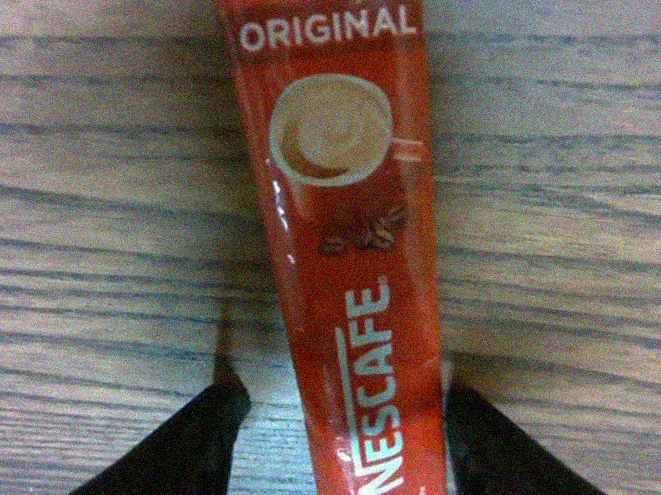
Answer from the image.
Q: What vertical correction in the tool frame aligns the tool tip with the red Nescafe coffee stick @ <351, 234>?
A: Just 43 mm up.
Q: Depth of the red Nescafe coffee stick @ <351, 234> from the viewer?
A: Approximately 71 mm.
